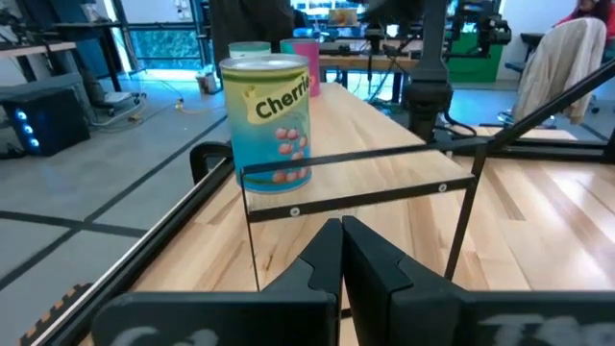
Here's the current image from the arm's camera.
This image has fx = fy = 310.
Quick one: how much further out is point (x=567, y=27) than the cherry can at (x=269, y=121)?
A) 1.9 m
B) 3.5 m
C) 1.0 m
A)
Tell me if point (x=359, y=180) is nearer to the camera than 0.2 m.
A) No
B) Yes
A)
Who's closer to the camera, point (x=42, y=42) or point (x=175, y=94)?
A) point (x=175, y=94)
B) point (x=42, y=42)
B)
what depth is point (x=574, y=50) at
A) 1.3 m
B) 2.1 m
B)
